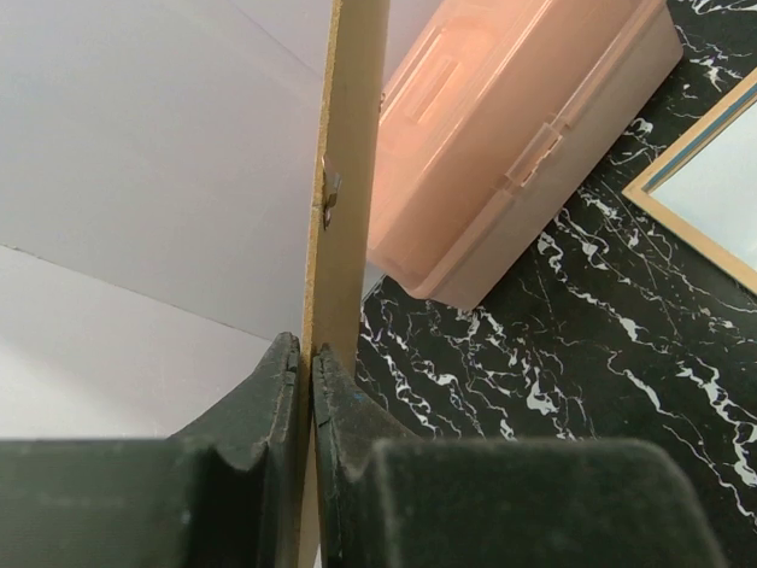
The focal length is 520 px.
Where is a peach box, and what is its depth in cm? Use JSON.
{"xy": [534, 68], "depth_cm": 53.7}
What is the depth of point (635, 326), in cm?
53.9
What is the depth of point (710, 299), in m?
0.493
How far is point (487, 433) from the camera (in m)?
0.629
